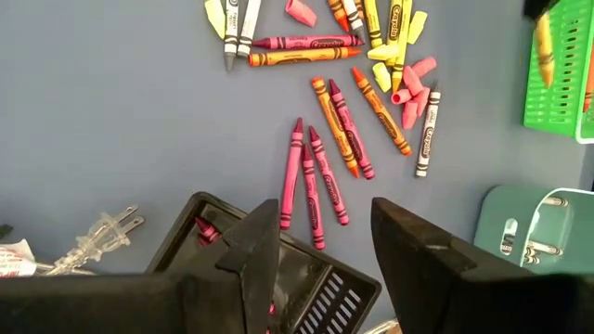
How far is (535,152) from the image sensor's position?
325mm

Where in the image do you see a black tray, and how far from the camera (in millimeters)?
[213, 246], 71 millimeters

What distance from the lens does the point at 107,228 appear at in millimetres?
197

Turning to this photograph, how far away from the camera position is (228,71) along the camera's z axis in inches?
8.83

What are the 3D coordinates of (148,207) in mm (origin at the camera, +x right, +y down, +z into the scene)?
(-108, 30, 221)

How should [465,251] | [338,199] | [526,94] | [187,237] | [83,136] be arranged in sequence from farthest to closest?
[526,94] → [338,199] → [187,237] → [83,136] → [465,251]

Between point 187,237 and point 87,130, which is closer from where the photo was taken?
point 87,130

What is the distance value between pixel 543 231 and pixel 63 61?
477 millimetres

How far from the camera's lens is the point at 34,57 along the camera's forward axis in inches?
7.48

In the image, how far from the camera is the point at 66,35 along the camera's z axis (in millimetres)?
193

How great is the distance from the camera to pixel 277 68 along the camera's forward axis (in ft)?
0.768

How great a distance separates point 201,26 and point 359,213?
0.198m

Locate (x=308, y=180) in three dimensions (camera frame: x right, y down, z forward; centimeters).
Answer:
(1.1, 1.2, 24.8)

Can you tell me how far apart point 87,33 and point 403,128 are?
0.251 m

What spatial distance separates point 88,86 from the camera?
20.0cm

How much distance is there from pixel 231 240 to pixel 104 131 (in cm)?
18.2

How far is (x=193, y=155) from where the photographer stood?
0.225 m

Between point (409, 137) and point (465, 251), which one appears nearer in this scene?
point (465, 251)
